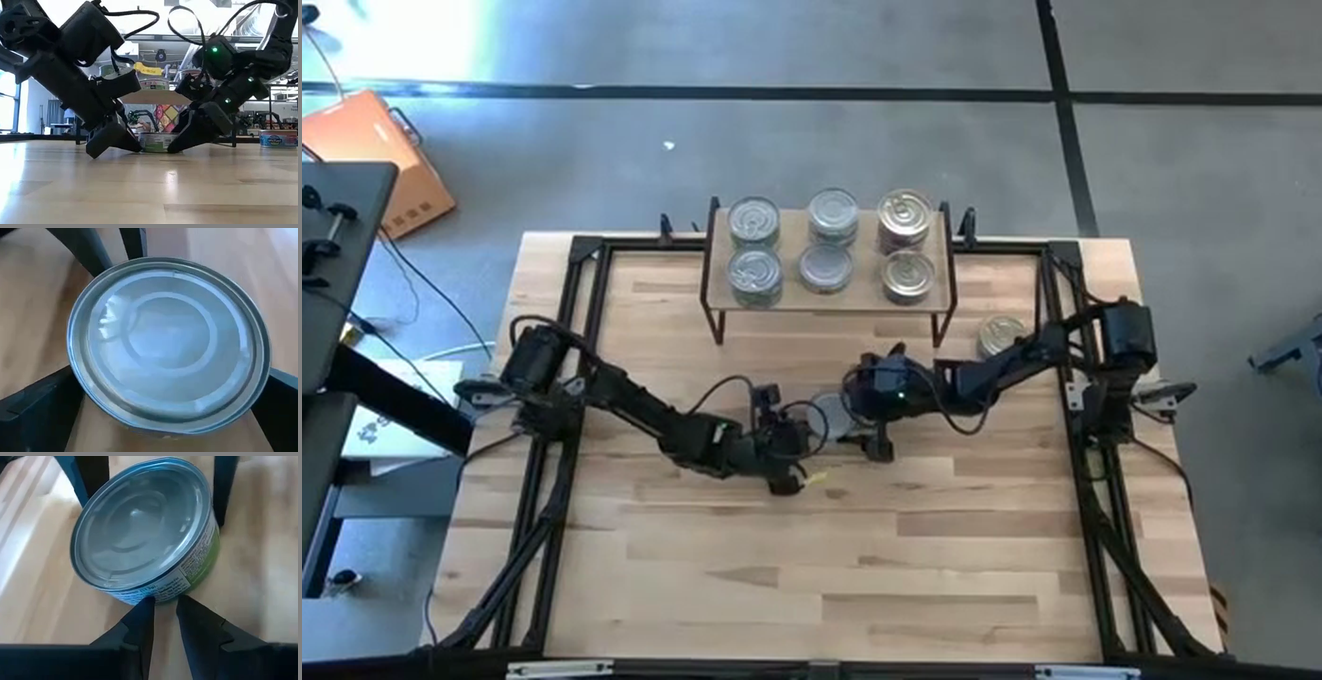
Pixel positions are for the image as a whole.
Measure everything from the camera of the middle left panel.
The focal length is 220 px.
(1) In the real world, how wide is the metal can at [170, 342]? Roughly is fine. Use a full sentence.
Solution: The metal can at [170, 342] has a width of 3 inches.
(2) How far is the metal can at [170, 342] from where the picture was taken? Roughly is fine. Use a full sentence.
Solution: The camera depth at the metal can at [170, 342] is 3 inches.
